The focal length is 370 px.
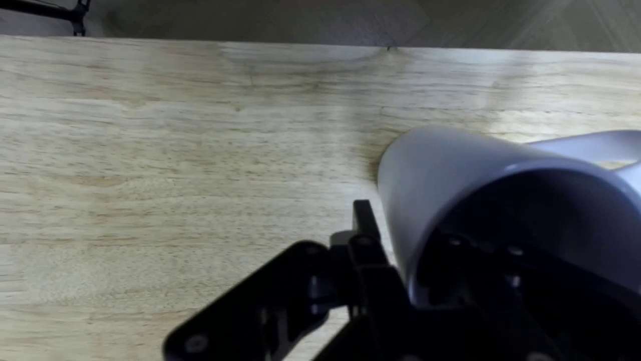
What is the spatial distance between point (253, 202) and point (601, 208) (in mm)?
191

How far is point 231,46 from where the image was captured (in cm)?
22.3

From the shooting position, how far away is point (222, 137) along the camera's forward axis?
0.24m

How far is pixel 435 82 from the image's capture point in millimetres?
230

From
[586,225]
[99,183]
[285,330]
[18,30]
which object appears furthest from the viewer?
[18,30]

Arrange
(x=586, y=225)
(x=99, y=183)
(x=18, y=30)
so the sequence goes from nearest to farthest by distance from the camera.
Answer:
(x=586, y=225) → (x=99, y=183) → (x=18, y=30)

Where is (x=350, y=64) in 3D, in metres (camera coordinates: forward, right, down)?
(0.227, 0.017, -0.073)

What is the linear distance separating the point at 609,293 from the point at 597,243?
66 millimetres

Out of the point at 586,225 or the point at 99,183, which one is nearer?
the point at 586,225

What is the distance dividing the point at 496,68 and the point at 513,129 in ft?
0.14

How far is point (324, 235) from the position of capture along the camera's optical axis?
0.855ft

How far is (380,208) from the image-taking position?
25.4 centimetres

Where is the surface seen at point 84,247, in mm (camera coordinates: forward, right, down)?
(262, -170, 46)

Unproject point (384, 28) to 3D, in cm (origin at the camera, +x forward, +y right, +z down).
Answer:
(87.5, 14.7, -36.7)

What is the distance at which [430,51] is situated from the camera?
0.23 metres

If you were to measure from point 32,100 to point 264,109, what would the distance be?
145 mm

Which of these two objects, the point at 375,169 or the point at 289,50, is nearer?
the point at 289,50

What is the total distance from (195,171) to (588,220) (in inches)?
8.63

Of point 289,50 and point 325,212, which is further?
point 325,212

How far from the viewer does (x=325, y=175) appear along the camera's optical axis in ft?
0.81

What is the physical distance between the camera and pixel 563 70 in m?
0.23

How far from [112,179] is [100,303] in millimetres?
100

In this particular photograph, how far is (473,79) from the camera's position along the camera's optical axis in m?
0.23
